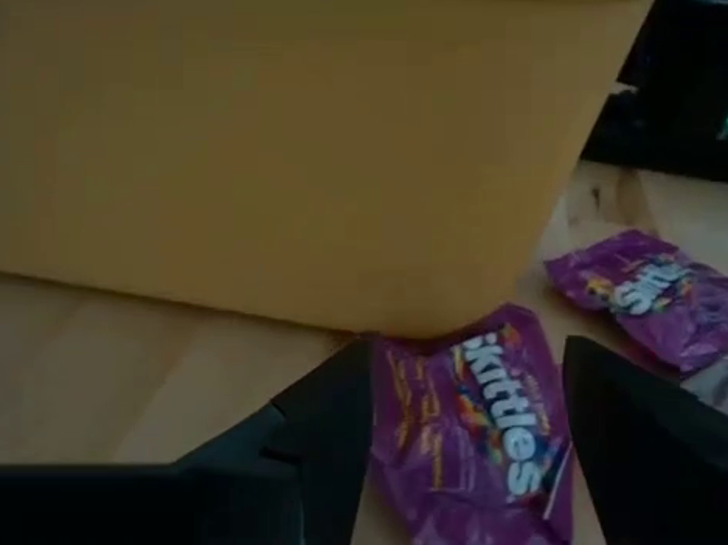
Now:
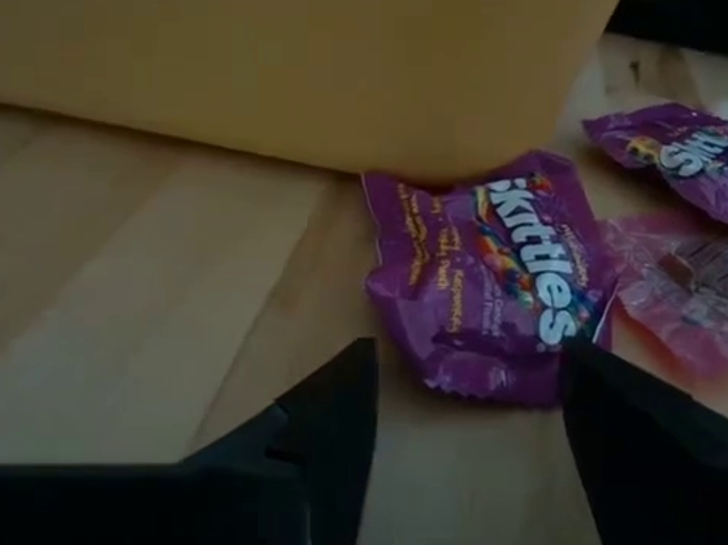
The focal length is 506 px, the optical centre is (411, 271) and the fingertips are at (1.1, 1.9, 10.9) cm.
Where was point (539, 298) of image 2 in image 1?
[507, 453]
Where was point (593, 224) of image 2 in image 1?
[555, 373]
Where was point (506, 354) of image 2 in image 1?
[480, 507]
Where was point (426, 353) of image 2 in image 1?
[412, 514]
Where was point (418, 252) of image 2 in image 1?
[405, 414]
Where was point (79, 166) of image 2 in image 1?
[114, 336]
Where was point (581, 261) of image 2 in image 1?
[544, 411]
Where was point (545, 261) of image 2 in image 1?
[512, 416]
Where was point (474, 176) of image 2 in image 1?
[451, 332]
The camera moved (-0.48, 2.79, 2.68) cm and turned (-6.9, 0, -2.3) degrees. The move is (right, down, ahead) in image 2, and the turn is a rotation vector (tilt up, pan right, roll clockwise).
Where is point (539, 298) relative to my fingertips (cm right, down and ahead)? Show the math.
In image 1: (507, 453)
Lens distortion: small
Without the rotation = (507, 453) rotated by (6.9, 0, 2.3) degrees = (498, 390)
Parallax in y = 390 - 298 = 92 px
Pixels from centre = 390 - 271 = 119 px
Depth = (focal length * move down - pixels from centre * move ahead) / parallax = (506 * 2.79 - 119 * 2.68) / 92 = (1411.74 - 318.92) / 92 = 1092.82 / 92 = 11.9 cm
Right of the camera = (x - centre x) * depth / focal length = (539 - 411) * 11.9 / 506 = 3.0 cm
Down from the camera = (y - centre y) * depth / focal length = (298 - 271) * 11.9 / 506 = 0.6 cm
From the fingertips = (right, down, depth) - fingertips = (3.0, 0.6, 11.9) - (1.1, 1.9, 10.9) = (1.9, -1.3, 1.0) cm
Would the fingertips close on that exact spot? maybe
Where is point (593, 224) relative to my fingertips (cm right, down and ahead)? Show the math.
In image 1: (555, 373)
Lens distortion: small
Without the rotation = (555, 373) rotated by (6.9, 0, 2.3) degrees = (550, 316)
Parallax in y = 316 - 224 = 92 px
Pixels from centre = 316 - 271 = 45 px
Depth = (focal length * move down - pixels from centre * move ahead) / parallax = (506 * 2.79 - 45 * 2.68) / 92 = (1411.74 - 120.6) / 92 = 1291.14 / 92 = 14.0 cm
Right of the camera = (x - centre x) * depth / focal length = (593 - 411) * 14.0 / 506 = 5.0 cm
Down from the camera = (y - centre y) * depth / focal length = (224 - 271) * 14.0 / 506 = -1.3 cm
From the fingertips = (right, down, depth) - fingertips = (5.0, -1.3, 14.0) - (1.1, 1.9, 10.9) = (3.9, -3.2, 3.1) cm
Would the fingertips close on that exact spot? no
